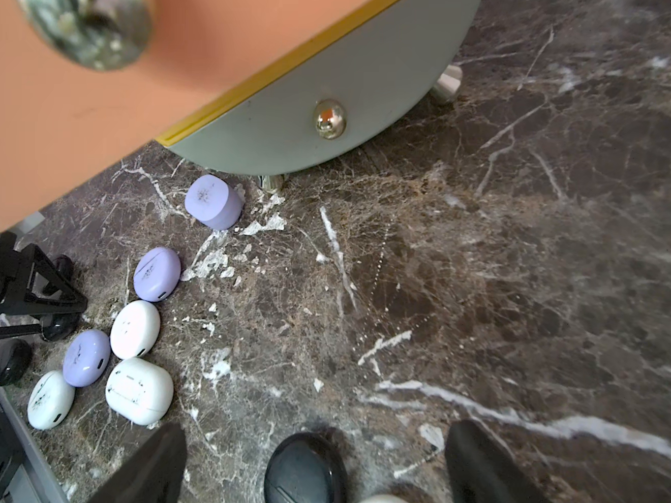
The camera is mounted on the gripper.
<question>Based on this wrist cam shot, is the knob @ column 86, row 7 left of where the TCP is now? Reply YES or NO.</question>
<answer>YES</answer>
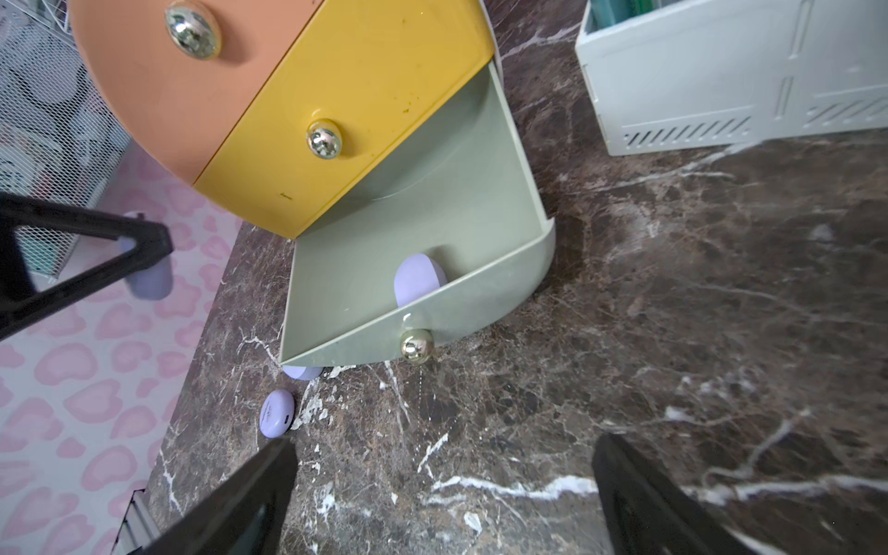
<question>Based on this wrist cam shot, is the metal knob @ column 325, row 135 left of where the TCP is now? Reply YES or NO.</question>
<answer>YES</answer>
